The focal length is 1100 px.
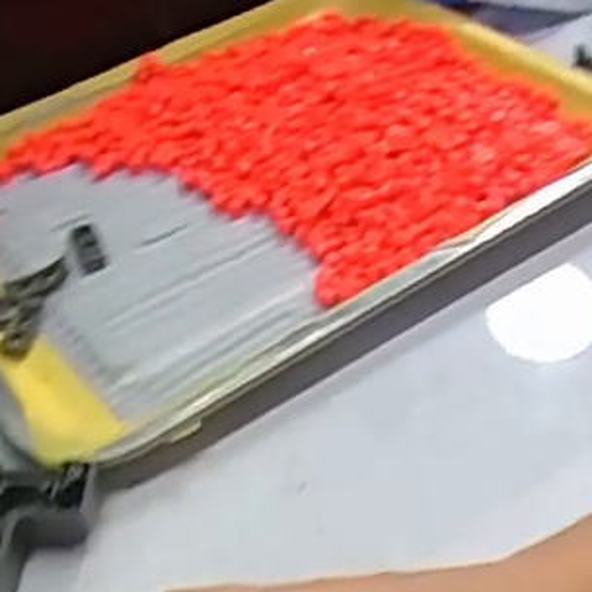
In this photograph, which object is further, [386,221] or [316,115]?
[316,115]

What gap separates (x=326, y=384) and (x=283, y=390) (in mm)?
23

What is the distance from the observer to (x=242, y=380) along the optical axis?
44.8 cm

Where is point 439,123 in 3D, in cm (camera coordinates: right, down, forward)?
(7.4, -8.8, 57.3)

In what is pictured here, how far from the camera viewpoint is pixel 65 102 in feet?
2.041

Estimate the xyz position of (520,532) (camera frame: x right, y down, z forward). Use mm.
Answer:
(96, 101, 465)

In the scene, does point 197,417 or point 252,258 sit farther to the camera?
point 252,258

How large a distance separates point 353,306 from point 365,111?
0.148 m

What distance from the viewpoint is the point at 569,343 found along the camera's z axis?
526 millimetres

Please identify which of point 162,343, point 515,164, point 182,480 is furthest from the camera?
point 515,164

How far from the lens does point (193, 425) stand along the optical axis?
1.441ft

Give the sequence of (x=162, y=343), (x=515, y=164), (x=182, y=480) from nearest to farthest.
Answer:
1. (x=182, y=480)
2. (x=162, y=343)
3. (x=515, y=164)

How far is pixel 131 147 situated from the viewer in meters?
0.606

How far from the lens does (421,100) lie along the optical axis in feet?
1.934

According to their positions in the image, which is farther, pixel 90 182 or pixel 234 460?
pixel 90 182

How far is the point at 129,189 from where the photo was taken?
0.583 m

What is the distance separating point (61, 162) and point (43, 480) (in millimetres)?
230

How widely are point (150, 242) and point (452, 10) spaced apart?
249mm

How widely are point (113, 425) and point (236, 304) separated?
0.282 ft

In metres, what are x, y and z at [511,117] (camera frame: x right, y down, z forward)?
(0.114, -0.094, 0.591)

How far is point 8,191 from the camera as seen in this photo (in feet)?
1.942

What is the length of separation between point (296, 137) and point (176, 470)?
8.36 inches

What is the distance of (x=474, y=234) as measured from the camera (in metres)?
0.504
